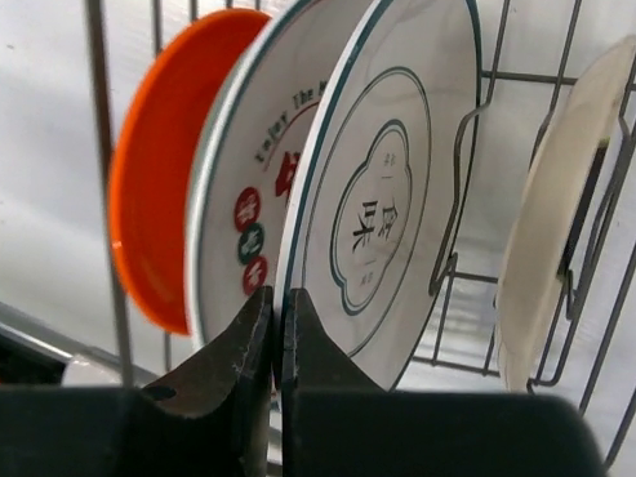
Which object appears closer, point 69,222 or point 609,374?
point 609,374

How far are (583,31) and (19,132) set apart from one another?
0.345 metres

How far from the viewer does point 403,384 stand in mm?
346

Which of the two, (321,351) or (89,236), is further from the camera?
(89,236)

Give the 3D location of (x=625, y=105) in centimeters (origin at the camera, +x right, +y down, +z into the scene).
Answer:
(15.2, -6.6, 25.3)

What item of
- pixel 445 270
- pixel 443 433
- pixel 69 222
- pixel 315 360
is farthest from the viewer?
pixel 69 222

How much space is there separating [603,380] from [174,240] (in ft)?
0.905

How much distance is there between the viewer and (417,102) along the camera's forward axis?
0.643 feet

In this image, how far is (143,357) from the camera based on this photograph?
1.270ft

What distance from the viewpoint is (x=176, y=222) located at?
0.653ft

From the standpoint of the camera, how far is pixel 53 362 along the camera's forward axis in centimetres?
40.2

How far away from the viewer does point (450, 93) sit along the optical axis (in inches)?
8.68

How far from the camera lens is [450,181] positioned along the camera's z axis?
248 mm

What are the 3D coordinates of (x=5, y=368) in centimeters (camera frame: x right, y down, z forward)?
(-26.2, 10.9, 41.3)

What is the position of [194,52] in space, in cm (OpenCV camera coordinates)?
(-4.6, -6.9, 18.5)

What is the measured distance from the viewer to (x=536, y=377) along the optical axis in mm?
324

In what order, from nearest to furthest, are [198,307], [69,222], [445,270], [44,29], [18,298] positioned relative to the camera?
1. [198,307]
2. [445,270]
3. [44,29]
4. [69,222]
5. [18,298]

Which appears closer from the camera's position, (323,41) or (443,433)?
(443,433)

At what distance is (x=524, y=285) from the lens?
0.174 m

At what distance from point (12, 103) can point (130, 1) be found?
0.114 metres

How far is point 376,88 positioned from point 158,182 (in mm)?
86

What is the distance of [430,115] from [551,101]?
92 millimetres

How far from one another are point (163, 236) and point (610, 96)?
16.2 centimetres
